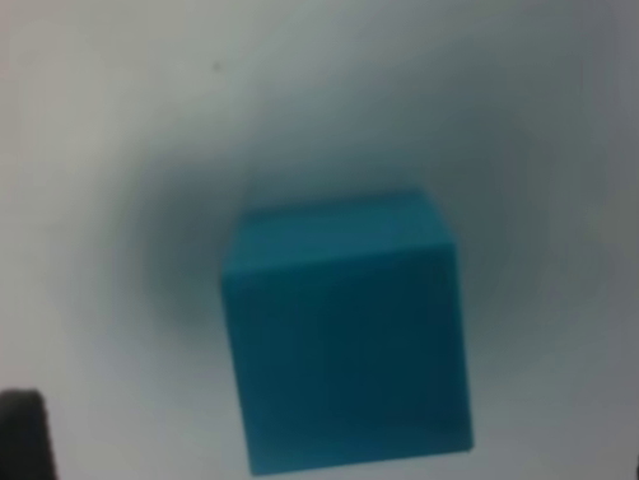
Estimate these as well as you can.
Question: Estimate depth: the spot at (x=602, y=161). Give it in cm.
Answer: 14.7 centimeters

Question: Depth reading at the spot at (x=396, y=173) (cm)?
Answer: 14.8 centimeters

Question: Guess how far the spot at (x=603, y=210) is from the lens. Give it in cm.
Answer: 14.9 centimeters

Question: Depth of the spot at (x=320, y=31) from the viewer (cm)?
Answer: 14.1 centimeters

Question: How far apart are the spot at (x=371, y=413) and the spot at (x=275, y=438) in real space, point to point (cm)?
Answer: 1.7 centimeters

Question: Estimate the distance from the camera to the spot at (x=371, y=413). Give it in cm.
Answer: 12.8 centimeters

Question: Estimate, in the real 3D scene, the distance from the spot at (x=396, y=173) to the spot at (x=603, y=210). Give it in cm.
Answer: 4.0 centimeters

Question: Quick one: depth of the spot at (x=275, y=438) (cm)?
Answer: 12.9 centimeters

